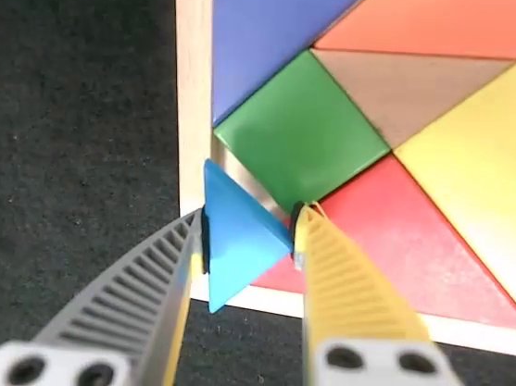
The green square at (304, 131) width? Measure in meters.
0.035
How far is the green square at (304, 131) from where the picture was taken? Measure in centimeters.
11.8
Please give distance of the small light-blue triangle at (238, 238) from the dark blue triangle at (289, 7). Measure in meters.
0.062
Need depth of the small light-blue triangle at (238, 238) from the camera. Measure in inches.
4.5
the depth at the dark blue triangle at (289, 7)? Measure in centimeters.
10.9
